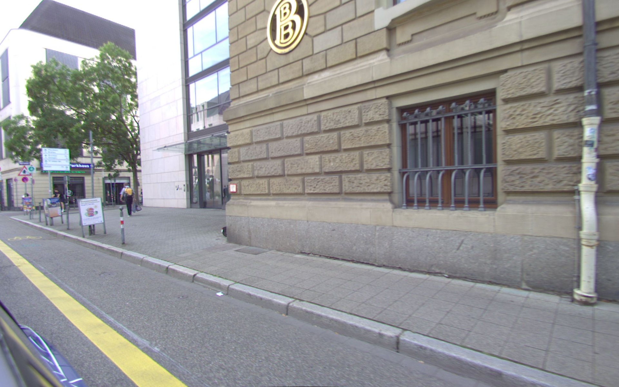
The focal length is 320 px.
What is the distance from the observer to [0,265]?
7119 millimetres

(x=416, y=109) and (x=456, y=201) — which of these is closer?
(x=456, y=201)

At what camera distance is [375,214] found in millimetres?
5357

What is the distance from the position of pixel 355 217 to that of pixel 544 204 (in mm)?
2648

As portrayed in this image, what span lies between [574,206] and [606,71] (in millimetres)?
1443

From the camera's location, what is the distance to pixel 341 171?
5.94 m

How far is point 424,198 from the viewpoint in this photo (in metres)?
5.13

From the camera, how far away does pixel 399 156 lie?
5.25 m

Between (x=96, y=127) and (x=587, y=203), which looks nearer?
(x=587, y=203)

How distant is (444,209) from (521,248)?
3.43 feet

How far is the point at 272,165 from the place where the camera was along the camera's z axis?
7.08 metres

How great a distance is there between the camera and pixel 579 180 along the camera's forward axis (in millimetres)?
3683

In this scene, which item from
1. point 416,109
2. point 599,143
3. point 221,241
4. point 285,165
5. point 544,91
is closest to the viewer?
point 599,143

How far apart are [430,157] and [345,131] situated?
1.51m

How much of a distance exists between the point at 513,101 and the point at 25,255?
1123 cm

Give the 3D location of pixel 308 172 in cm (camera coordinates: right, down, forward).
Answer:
(7, -38, 643)

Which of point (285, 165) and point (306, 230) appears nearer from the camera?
point (306, 230)

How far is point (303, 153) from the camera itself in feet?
21.4

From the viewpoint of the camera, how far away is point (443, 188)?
503 cm

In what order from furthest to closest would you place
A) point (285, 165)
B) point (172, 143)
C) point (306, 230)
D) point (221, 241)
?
point (172, 143) > point (221, 241) > point (285, 165) > point (306, 230)

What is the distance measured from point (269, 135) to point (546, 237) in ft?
17.0

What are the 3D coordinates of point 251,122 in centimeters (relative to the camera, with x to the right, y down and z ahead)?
(-124, -159, 755)

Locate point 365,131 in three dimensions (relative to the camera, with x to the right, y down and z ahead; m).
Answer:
(1.04, -1.01, 5.46)
